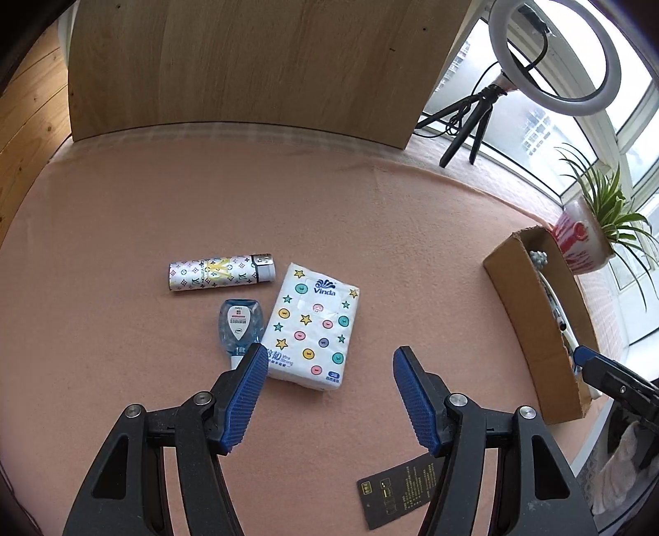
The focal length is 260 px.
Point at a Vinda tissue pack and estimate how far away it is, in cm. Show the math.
Position in the image: (314, 325)
Opposite edges: (270, 317), (350, 339)
Span in the image = √((350 − 270)² + (339 − 317)²) = 83 px
Physical span ≈ 5.4 cm
Distance from the camera = focal length × physical span / span in the image = 260 × 5.4 / 83 = 16.9 cm
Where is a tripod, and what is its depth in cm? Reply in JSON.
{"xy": [473, 123], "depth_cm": 33.1}
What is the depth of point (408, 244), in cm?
26.3
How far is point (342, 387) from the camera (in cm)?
17.7
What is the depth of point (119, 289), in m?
0.154
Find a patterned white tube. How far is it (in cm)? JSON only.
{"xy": [220, 272], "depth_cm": 17.9}
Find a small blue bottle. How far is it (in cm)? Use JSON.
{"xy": [239, 327], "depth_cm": 15.9}
